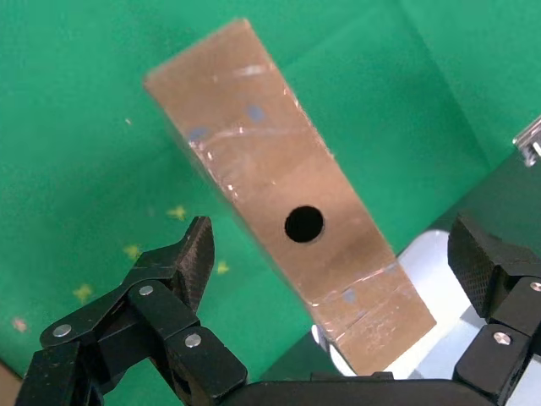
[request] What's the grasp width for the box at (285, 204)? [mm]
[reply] 50 mm
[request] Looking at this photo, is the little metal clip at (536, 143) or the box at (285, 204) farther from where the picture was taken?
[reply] The little metal clip
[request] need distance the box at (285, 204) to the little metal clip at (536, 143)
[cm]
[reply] 48.7 cm
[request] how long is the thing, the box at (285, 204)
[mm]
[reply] 172 mm
